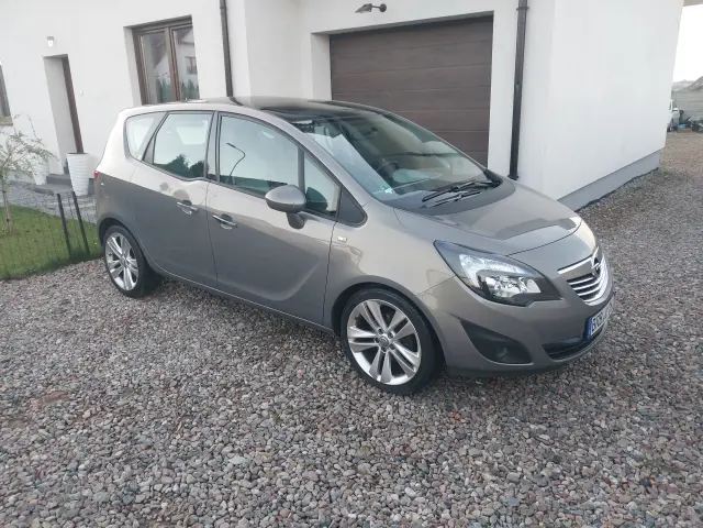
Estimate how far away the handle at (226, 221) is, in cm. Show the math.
Endpoints: (215, 214), (232, 228)
True size ≈ 14.1 cm
Size in the image = √((232 - 215)² + (228 - 214)²) = 22 px
Focal length ≈ 610 px
Distance from the camera = focal length × true size / size in the image = 610 × 14.1 / 22 = 391.0 cm
